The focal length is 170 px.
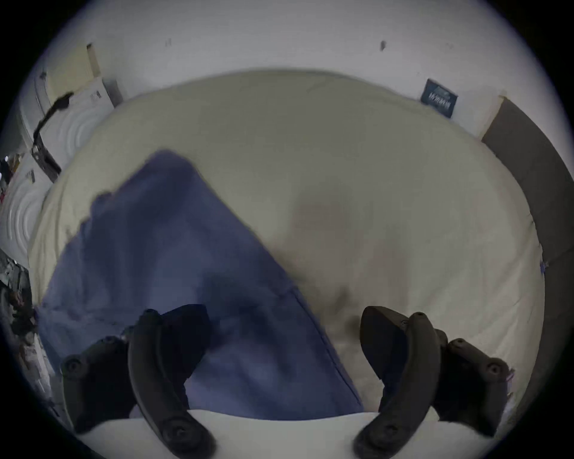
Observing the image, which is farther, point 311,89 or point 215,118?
point 311,89

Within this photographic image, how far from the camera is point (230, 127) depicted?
0.137 metres

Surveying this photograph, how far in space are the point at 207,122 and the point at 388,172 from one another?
0.182 meters

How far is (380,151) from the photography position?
13.2 cm

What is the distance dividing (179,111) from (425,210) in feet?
0.955

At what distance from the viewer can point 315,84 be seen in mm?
173

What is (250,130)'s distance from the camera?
0.135m

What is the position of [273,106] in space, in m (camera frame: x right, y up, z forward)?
(-0.014, 0.130, 0.149)

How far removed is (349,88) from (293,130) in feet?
0.483

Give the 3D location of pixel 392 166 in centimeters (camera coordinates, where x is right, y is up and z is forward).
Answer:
(9.5, 5.7, 12.7)

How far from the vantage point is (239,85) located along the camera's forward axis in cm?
16.9

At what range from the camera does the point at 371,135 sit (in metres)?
0.139

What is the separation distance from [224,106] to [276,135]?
0.084 metres

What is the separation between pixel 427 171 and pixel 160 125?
12.12 inches

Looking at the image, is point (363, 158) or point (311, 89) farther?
point (311, 89)

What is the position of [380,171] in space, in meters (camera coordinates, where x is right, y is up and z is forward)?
(0.078, 0.049, 0.124)

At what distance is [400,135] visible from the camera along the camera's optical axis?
145 mm

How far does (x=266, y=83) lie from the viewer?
0.559 ft

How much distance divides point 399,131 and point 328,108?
0.289 ft

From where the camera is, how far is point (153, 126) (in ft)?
0.474
